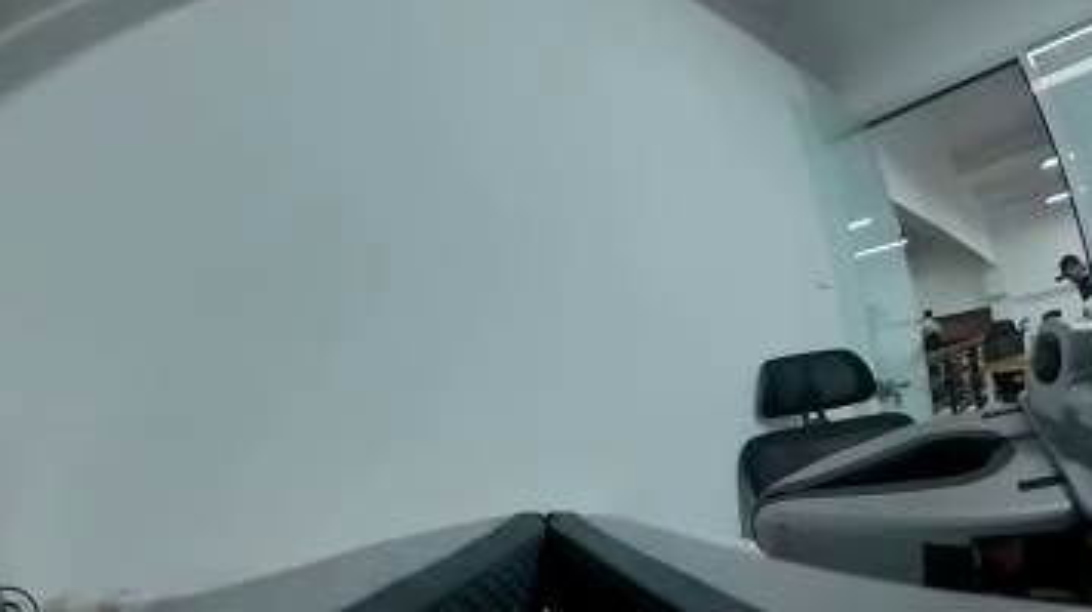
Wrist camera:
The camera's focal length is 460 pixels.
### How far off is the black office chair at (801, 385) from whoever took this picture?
About 123.1 centimetres

